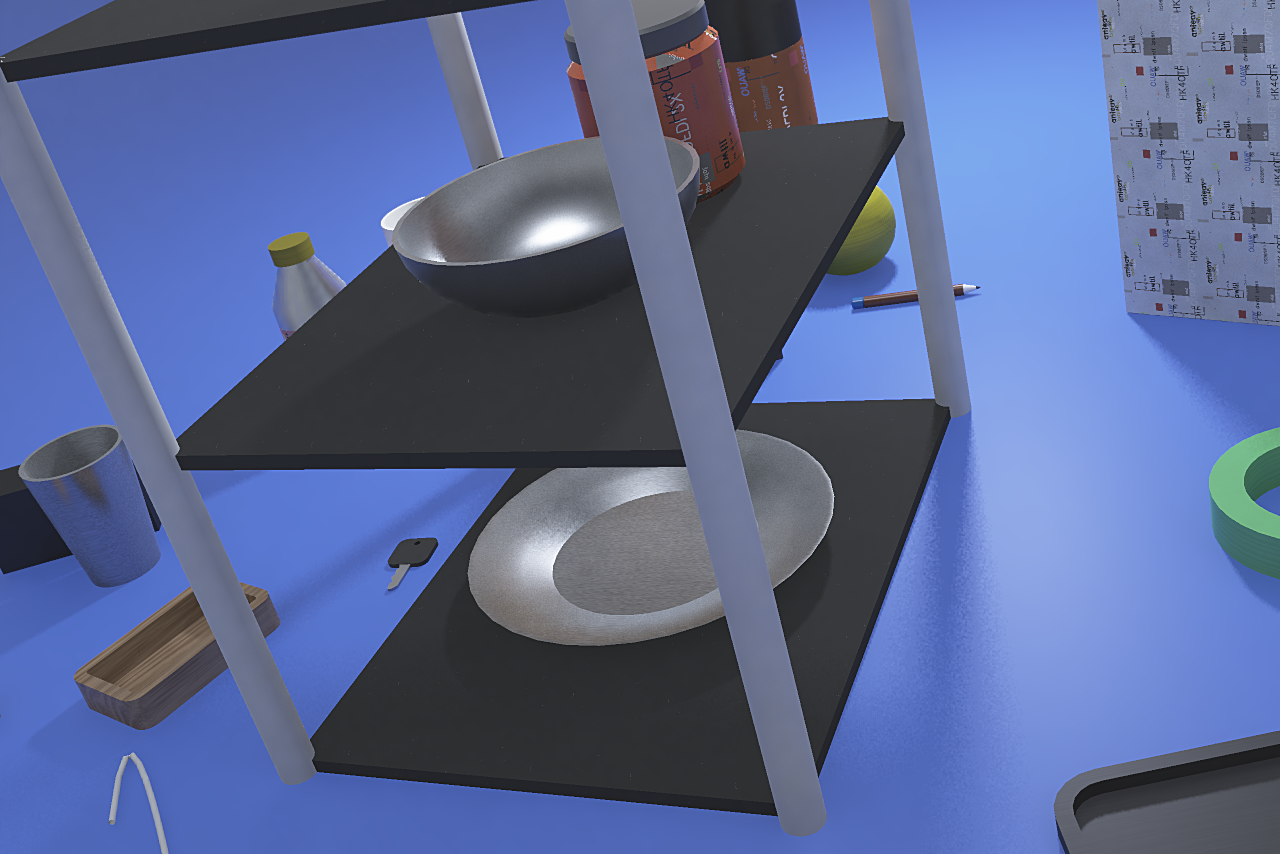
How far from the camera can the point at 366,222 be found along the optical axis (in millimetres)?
1512

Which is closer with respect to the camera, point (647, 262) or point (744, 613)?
point (647, 262)

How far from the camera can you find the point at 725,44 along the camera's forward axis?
1148 mm

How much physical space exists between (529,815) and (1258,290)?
1.785 ft

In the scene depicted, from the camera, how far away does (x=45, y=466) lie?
98.2 cm

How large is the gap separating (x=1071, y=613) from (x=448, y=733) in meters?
0.312

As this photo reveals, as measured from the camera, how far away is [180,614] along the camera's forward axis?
90.8cm

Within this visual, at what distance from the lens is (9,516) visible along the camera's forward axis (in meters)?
1.018

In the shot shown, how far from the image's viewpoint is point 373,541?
956 millimetres

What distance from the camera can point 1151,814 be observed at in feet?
2.000

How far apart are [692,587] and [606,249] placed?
225 mm

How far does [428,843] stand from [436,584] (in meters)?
0.206

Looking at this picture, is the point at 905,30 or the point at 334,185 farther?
the point at 334,185

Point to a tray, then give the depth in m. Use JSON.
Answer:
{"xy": [162, 661], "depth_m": 0.887}

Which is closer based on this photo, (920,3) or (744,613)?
(744,613)

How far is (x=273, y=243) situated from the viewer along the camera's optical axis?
3.501ft

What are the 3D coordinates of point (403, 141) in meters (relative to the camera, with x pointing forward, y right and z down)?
(1.734, -0.271, -0.327)

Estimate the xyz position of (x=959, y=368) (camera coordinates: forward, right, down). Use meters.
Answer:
(0.904, 0.191, -0.035)

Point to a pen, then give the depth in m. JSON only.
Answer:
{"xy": [902, 297], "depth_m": 1.064}
